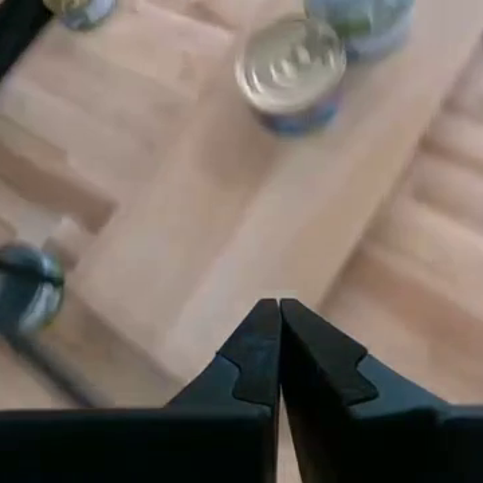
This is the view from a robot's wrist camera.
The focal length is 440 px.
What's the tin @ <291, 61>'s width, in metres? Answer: 0.079 metres
